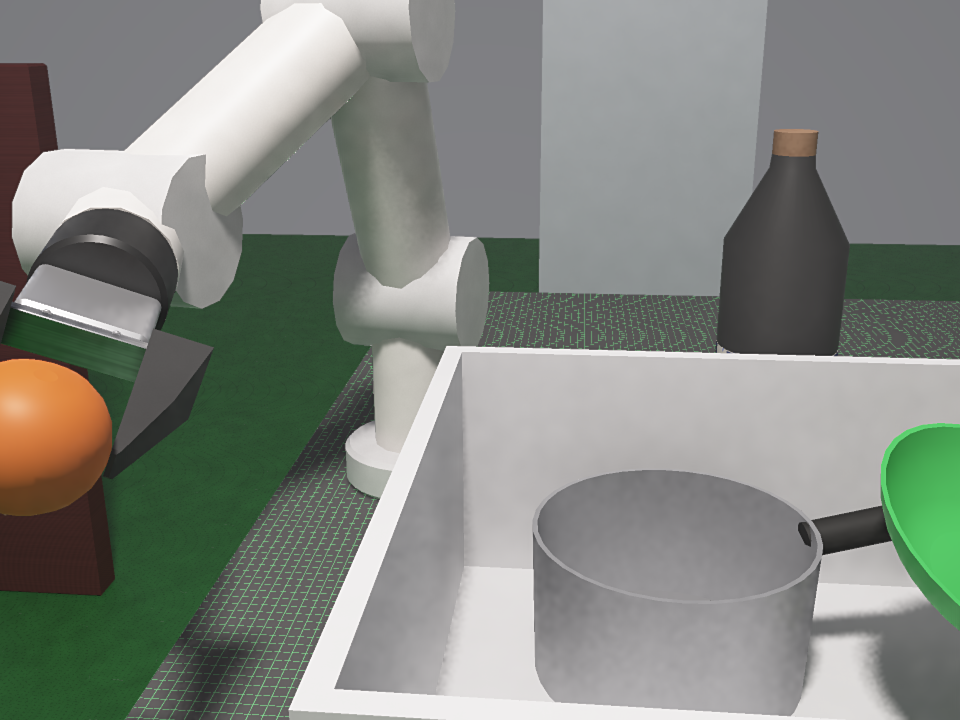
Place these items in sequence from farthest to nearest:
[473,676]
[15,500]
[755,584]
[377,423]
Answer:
[377,423] > [755,584] > [473,676] > [15,500]

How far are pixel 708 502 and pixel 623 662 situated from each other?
0.167m

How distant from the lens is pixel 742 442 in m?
0.700

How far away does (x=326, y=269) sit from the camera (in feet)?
14.662

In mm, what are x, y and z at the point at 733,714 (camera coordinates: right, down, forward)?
(83, 116, 331)

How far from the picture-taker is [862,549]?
71.6 centimetres

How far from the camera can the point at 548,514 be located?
0.645 meters

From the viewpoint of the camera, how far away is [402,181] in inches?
29.68

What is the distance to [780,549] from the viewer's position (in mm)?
646

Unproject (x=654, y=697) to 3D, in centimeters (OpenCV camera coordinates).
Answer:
(9.5, 18.3, 55.0)

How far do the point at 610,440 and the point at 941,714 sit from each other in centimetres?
26.1

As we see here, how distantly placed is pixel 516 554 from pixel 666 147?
76.35 inches

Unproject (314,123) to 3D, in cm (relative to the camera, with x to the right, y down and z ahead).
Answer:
(-11.1, -15.9, 68.1)

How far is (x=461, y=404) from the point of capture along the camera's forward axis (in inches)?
27.76

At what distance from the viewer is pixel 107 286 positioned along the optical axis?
1.784 ft

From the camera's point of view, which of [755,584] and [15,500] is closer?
[15,500]

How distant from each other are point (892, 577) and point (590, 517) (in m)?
0.227

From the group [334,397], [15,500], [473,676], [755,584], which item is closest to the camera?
[15,500]

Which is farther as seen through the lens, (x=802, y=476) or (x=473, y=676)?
(x=802, y=476)

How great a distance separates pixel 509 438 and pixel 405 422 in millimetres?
166

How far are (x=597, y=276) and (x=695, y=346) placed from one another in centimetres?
137.5

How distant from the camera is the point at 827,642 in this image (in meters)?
0.657
